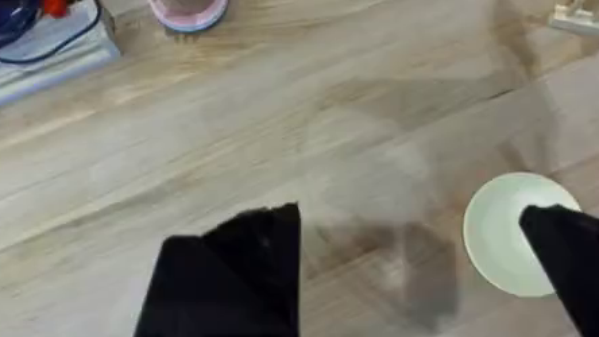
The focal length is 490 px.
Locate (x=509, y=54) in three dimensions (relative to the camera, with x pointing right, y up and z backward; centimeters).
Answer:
(21.2, 11.5, -50.0)

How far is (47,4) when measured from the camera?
1.481ft

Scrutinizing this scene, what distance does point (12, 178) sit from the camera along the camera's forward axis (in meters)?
0.470

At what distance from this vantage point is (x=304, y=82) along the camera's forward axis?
1.617 ft

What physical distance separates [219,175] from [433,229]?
210 mm

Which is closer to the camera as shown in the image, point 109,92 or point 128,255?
point 128,255

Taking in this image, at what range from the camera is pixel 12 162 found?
47.3 centimetres

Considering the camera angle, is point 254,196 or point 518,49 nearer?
point 254,196

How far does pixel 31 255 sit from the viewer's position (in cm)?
45.4

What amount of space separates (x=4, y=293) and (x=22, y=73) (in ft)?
0.687

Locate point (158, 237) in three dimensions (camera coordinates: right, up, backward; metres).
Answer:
(-0.132, -0.065, -0.458)

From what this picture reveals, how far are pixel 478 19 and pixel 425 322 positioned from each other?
308mm

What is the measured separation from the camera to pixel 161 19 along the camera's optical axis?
1.609 feet

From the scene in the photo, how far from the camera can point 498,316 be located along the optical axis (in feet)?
1.457

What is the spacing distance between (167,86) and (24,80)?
0.451 feet

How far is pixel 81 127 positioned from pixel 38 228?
10.4 cm

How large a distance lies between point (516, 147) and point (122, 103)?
1.274ft

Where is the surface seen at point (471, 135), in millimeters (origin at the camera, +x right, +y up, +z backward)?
(168, 32, -481)

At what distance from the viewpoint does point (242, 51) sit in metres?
0.500

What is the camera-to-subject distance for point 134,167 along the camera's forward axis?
1.550 feet

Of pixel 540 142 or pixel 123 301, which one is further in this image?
pixel 540 142
